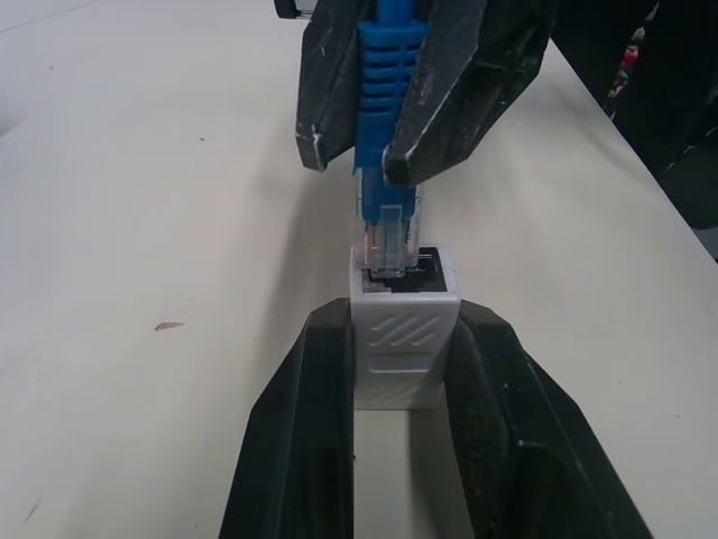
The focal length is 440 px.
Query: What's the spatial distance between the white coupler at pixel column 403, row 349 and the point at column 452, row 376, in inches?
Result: Roughly 0.4 in
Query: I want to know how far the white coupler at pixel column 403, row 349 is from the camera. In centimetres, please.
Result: Roughly 8.7 cm
